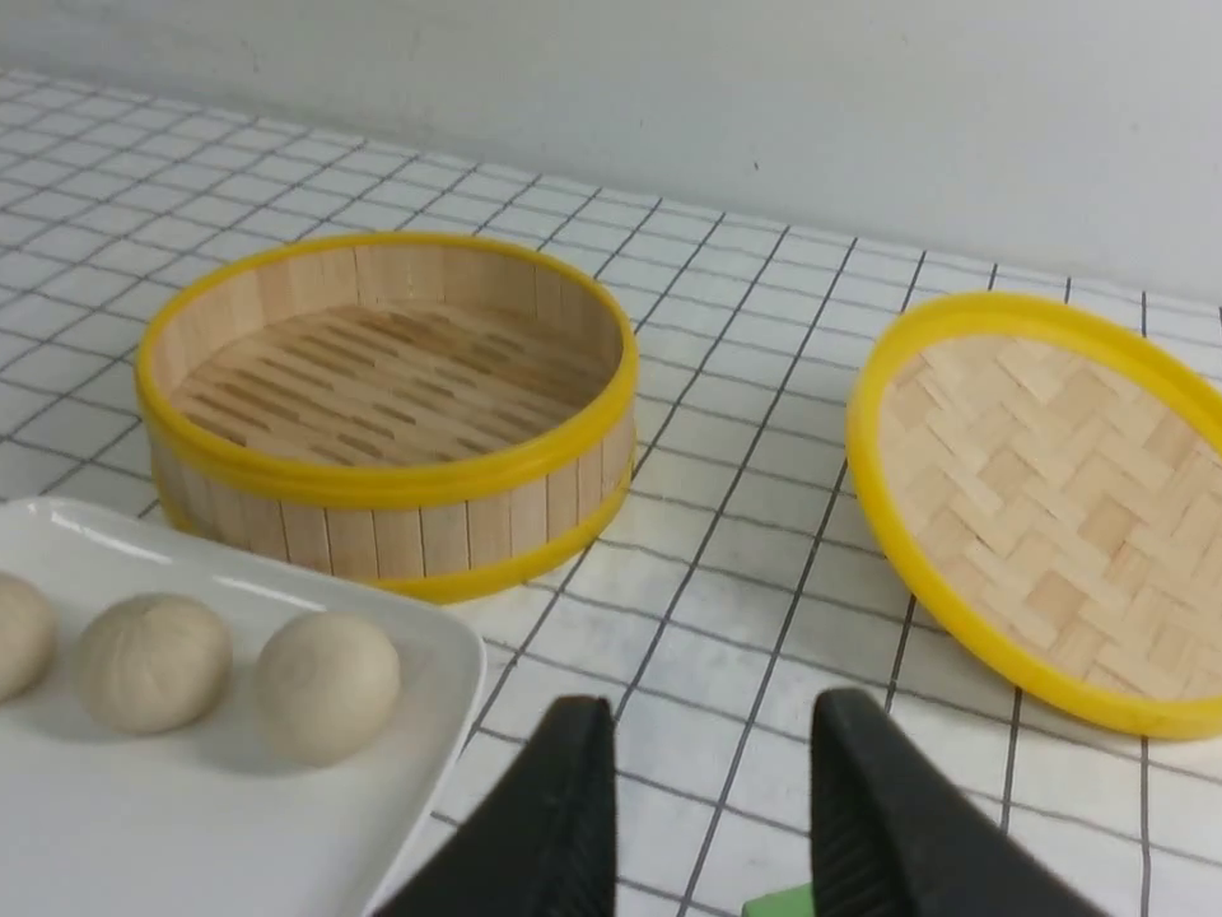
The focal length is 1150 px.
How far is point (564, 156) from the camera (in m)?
0.834
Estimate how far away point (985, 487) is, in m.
0.502
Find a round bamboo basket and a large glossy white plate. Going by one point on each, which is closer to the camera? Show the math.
Round bamboo basket: pixel (388, 373), depth ~ 56.5 cm
Large glossy white plate: pixel (9, 813), depth ~ 38.5 cm
Comparison: 38.5 < 56.5
Closer: large glossy white plate
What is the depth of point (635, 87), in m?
0.782
